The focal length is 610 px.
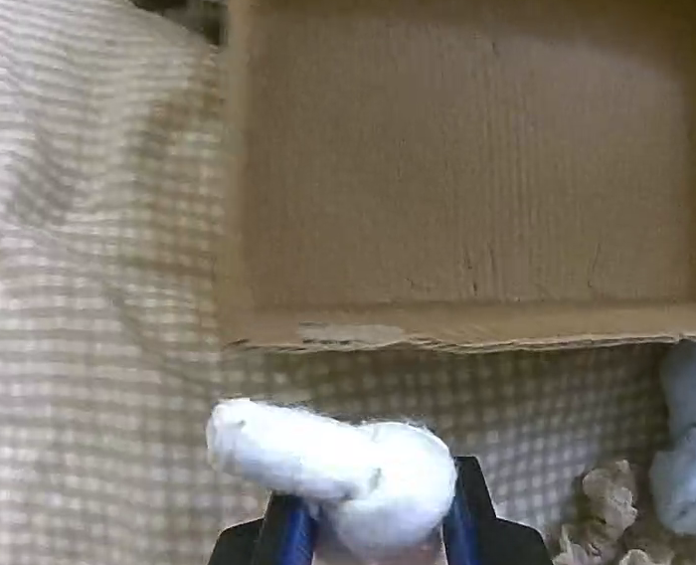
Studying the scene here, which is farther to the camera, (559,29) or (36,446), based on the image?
(559,29)

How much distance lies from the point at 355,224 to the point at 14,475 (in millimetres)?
155

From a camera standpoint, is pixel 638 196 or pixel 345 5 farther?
pixel 638 196

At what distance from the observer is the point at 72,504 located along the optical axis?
0.179 meters

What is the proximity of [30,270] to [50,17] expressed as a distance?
0.452ft

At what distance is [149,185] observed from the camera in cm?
23.0

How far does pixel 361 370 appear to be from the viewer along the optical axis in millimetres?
205

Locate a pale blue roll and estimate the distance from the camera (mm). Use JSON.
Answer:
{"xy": [336, 464], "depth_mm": 94}

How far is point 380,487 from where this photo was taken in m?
0.095

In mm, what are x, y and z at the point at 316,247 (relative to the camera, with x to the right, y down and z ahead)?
(-12, -13, 229)

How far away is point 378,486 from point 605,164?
0.697 feet

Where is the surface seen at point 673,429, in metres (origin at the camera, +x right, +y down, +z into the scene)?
(0.122, 0.054, 0.201)

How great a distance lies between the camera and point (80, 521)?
17.8cm

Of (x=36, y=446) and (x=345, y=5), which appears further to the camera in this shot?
(x=345, y=5)

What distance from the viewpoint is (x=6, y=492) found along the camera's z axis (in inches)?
6.99

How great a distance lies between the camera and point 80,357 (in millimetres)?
191

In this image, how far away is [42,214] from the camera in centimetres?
22.1

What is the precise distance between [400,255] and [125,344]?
10.7 centimetres
